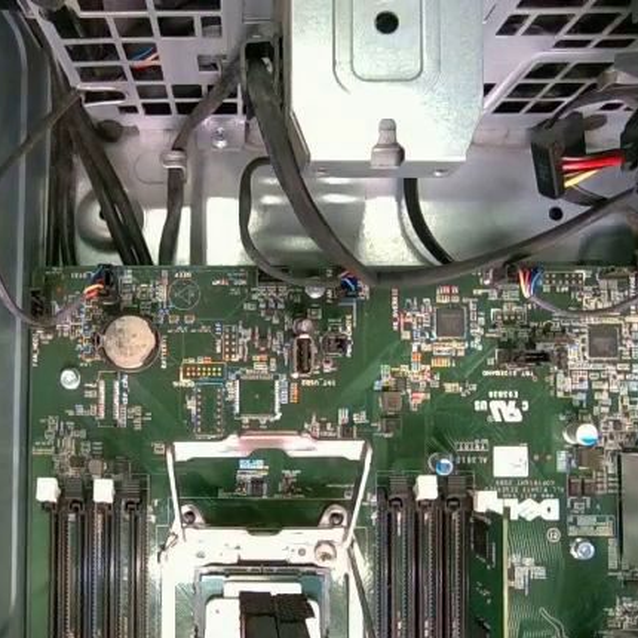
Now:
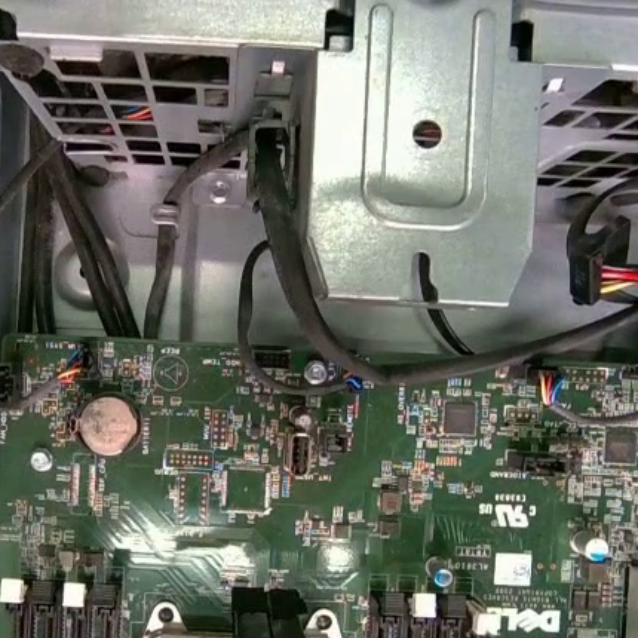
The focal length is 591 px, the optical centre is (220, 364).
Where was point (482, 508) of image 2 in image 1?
[478, 404]
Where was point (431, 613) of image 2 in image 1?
[433, 495]
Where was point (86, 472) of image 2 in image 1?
[111, 388]
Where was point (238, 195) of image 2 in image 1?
[237, 139]
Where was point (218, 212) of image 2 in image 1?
[221, 156]
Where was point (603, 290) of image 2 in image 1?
[566, 183]
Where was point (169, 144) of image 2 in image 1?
[174, 87]
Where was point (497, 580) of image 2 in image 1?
[497, 473]
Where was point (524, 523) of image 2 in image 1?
[518, 417]
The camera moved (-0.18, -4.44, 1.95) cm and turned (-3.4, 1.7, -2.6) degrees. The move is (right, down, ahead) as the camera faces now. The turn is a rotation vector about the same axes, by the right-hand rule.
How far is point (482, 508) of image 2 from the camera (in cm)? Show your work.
Match in image 1: (478, 404)
Lens distortion: small
Without the rotation = (478, 404) rotated by (3.4, -1.7, 2.6) degrees = (455, 380)
Parallax in y = 380 − 508 = -128 px
Pixels from centre = 380 − 364 = 16 px
Depth = (focal length × move down − pixels from centre × move ahead) ÷ parallax = (591 × (-4.44) − 16 × 1.95) ÷ (-128) = (-2624.04 − 31.2) ÷ (-128) = -2655.24 ÷ (-128) = 20.7 cm
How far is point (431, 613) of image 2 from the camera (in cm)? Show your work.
Match in image 1: (433, 495)
Lens distortion: small
Without the rotation = (433, 495) rotated by (3.4, -1.7, 2.6) degrees = (406, 466)
Parallax in y = 466 − 613 = -147 px
Pixels from centre = 466 − 364 = 102 px
Depth = (focal length × move down − pixels from centre × move ahead) ÷ parallax = (591 × (-4.44) − 102 × 1.95) ÷ (-147) = (-2624.04 − 198.9) ÷ (-147) = -2822.94 ÷ (-147) = 19.2 cm
